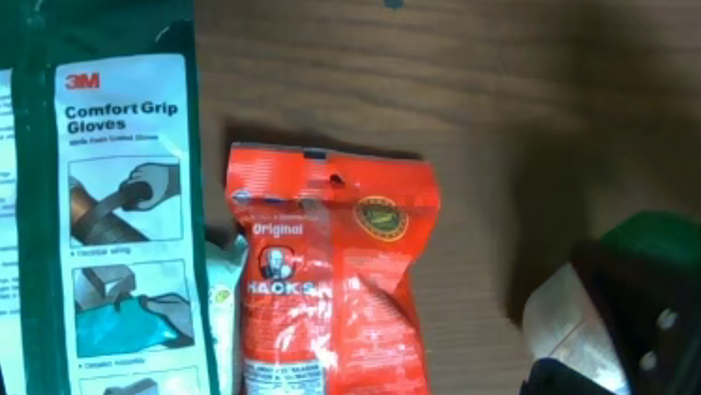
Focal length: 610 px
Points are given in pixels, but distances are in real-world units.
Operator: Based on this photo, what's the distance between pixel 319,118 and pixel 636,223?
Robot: Close to 0.164 metres.
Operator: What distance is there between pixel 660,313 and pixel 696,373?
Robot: Somewhere around 0.026 metres.
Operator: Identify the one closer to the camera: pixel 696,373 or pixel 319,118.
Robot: Pixel 696,373 is in front.
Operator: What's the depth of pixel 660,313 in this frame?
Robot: That's 0.248 metres.
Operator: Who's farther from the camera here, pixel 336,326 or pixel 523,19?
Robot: It would be pixel 523,19.
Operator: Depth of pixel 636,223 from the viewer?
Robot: Roughly 0.313 metres.
